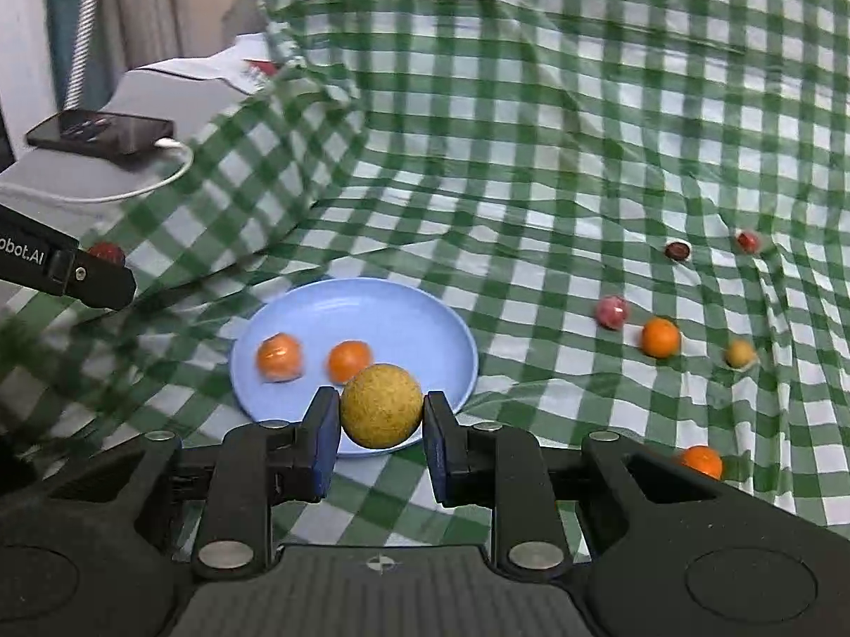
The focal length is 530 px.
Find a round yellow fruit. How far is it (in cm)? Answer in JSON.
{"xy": [381, 403], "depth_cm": 13.3}
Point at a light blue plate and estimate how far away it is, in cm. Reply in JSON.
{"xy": [412, 330], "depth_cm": 47.3}
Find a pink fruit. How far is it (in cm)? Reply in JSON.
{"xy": [611, 311], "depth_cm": 47.3}
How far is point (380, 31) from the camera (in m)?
0.700
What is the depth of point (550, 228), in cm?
61.1
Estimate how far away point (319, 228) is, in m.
0.621
